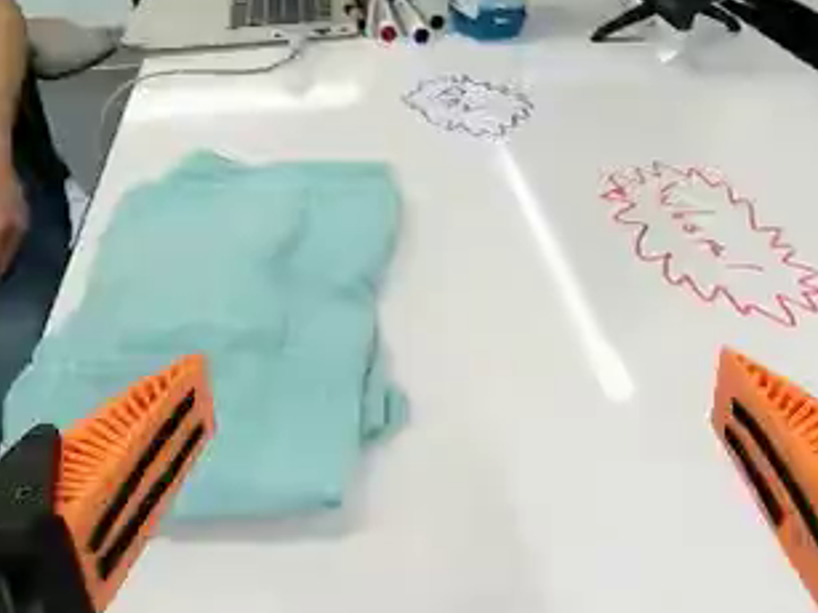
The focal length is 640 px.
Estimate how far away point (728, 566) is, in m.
0.238
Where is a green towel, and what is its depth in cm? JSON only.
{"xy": [241, 265], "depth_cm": 34.5}
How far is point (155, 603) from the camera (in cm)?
22.4
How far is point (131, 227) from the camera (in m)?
0.372
